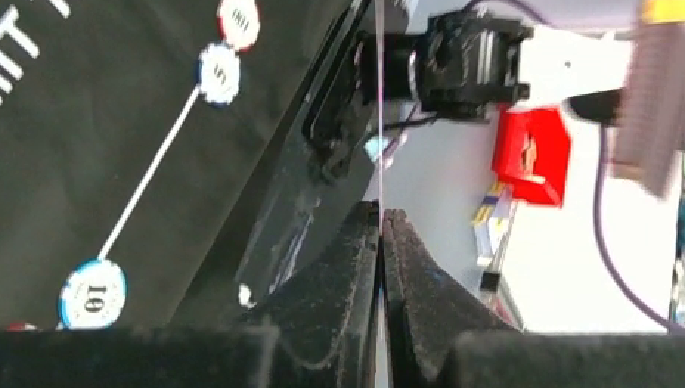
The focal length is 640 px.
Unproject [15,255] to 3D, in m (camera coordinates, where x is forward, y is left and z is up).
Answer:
(0.314, 0.153, -0.028)

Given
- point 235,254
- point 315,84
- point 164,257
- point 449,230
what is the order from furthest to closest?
point 449,230
point 315,84
point 235,254
point 164,257

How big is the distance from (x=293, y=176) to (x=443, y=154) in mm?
301

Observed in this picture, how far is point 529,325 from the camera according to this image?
3.563ft

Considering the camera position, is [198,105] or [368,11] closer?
[198,105]

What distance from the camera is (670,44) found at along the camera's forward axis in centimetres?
18.6

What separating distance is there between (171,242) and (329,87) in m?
0.193

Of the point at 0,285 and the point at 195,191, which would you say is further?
the point at 195,191

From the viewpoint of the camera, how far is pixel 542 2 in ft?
2.641

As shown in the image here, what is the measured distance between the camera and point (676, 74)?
0.189 meters

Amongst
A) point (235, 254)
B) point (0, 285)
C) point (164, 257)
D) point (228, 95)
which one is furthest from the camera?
point (235, 254)

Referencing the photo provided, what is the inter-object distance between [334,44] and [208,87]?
0.150m

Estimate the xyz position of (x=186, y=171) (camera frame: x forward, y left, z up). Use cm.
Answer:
(40.3, 9.5, 1.4)

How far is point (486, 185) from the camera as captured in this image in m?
0.906

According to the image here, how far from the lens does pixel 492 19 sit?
0.471m

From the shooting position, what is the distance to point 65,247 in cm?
33.6

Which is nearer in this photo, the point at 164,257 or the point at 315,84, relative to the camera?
the point at 164,257

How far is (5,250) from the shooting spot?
0.309 meters

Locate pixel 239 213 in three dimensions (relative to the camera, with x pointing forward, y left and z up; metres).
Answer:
(0.451, 0.070, -0.012)

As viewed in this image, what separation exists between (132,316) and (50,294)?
0.056 metres

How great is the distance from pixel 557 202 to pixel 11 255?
2.727 ft

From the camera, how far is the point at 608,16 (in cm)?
78.6

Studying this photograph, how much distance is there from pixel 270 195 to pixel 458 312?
1.311 feet
